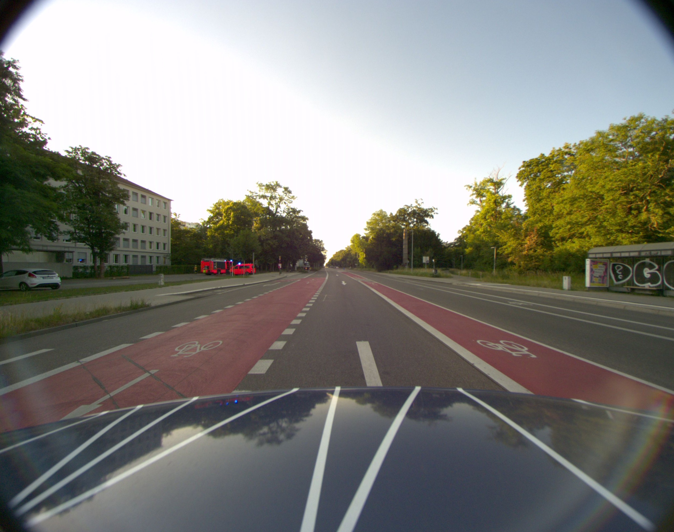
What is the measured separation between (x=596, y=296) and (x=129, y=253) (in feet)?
215

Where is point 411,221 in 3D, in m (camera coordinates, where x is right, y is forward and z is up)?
(20.08, 65.10, 13.06)

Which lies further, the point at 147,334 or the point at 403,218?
the point at 403,218

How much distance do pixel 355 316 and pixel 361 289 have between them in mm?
8930

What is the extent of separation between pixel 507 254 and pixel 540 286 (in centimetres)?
1694

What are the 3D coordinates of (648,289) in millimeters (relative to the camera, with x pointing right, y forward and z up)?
(18048, 13789, -1194)

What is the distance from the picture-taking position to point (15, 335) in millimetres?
5592

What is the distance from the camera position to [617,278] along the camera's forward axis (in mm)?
15207

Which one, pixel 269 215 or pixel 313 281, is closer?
pixel 313 281

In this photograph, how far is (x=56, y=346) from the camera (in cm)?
549

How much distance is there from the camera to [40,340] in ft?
19.6

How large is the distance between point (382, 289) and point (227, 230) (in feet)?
184

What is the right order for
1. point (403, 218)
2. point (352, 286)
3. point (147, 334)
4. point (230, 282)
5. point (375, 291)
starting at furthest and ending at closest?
point (403, 218) > point (230, 282) > point (352, 286) > point (375, 291) > point (147, 334)

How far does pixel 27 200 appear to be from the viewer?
1358 centimetres

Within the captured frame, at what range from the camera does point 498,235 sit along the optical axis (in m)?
34.5

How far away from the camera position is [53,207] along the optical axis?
54.0 feet

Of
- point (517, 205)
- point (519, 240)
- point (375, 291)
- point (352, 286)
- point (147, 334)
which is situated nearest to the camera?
point (147, 334)

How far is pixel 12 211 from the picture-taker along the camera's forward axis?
1346 centimetres

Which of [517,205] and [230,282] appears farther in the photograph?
[517,205]

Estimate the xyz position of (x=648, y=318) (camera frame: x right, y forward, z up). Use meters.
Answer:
(11.18, 8.54, -1.78)

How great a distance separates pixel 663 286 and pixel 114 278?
1959 inches

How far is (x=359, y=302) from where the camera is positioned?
10836 millimetres

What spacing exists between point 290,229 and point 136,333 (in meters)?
49.7
